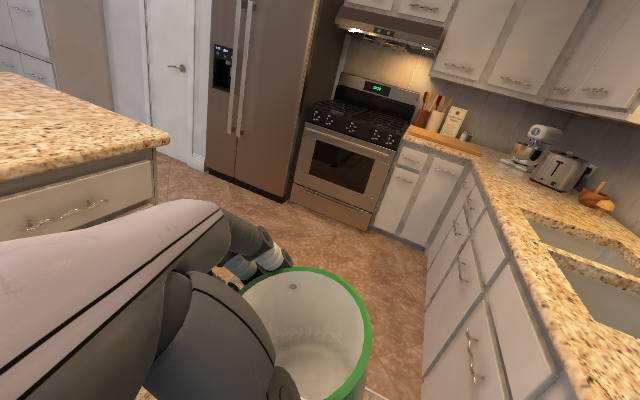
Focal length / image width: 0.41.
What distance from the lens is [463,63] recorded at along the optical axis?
1.983 metres

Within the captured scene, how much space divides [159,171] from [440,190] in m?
2.462

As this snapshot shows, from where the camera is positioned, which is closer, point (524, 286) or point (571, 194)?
point (524, 286)

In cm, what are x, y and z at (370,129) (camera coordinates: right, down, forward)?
(37.5, -52.3, 205.1)

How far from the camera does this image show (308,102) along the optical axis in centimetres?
224.3

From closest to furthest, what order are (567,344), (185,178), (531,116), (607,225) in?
(567,344) < (607,225) < (531,116) < (185,178)

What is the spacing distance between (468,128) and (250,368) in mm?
2756

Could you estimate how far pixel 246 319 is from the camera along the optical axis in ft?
0.249

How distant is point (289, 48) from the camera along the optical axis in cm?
197.4

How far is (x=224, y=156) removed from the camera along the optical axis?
253.7cm

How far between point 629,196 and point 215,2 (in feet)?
9.141

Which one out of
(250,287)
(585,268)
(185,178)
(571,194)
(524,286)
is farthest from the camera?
(185,178)

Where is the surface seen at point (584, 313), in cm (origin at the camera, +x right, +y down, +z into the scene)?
(60.5, 25.9, 63.2)

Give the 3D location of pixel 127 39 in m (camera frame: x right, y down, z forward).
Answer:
(-1.764, -1.471, 2.532)

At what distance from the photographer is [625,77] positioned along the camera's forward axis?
1.161m

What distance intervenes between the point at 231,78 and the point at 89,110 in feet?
4.361

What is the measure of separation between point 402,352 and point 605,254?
1.005 meters

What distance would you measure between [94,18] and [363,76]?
2.468m

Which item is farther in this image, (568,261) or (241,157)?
(241,157)

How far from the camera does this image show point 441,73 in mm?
2069

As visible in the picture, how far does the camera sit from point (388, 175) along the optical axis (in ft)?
7.657

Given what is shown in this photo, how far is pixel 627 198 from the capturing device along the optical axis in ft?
4.392
